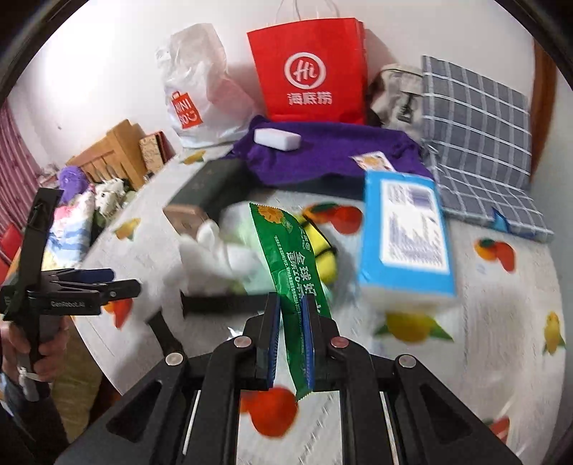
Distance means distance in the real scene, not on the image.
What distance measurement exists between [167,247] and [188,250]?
142mm

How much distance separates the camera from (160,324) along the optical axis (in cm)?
22.1

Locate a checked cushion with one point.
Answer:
(476, 136)

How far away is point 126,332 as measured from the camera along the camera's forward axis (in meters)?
0.217

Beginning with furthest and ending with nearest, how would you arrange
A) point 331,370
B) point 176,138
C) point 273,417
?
point 176,138
point 273,417
point 331,370

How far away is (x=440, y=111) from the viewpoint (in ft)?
0.843

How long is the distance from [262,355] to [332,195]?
10.74 inches

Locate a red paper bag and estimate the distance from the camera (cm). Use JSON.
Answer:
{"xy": [308, 68], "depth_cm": 33.9}

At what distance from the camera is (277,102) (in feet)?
1.407

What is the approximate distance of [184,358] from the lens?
62 millimetres

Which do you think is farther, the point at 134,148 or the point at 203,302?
the point at 134,148

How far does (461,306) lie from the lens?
180mm

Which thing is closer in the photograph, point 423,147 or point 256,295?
point 256,295

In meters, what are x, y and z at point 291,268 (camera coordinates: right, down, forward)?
(0.000, 0.015, 0.131)

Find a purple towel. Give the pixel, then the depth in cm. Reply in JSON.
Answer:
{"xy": [333, 150], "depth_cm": 39.3}

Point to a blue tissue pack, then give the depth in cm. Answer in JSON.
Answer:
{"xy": [407, 233], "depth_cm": 18.2}

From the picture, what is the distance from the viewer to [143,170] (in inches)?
32.69

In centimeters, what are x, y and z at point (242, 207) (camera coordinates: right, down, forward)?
(-5.8, -4.3, 25.6)

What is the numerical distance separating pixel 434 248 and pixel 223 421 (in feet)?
0.648

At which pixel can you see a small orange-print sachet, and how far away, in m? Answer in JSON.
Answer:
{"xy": [372, 161], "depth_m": 0.336}

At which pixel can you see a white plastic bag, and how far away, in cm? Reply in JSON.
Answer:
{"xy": [193, 89], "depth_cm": 35.8}

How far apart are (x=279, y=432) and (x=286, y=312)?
0.426ft

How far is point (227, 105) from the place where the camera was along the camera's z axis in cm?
41.3
